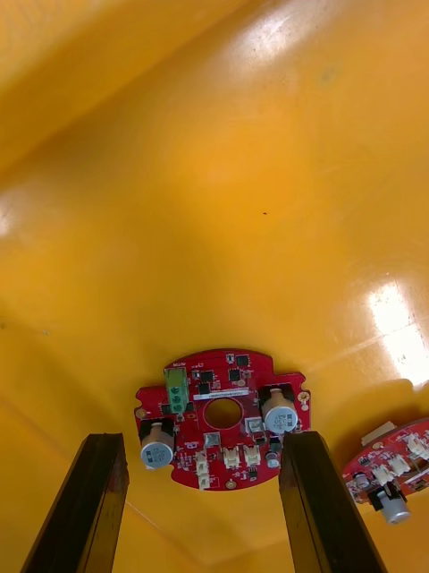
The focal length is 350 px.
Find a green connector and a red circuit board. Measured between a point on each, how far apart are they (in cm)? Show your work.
Green connector: at (176, 382), depth ≈ 16.5 cm
Red circuit board: at (189, 431), depth ≈ 18.5 cm
Difference across the image ≈ 3.2 cm
Depth difference = 18.5 - 16.5 = 2.0 cm
Straight-line distance = √(difference across the image² + depth difference²) = √(3.2² + 2.0²) = 3.8 cm
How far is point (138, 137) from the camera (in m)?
0.127
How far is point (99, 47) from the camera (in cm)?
11.4
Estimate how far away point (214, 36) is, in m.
0.114
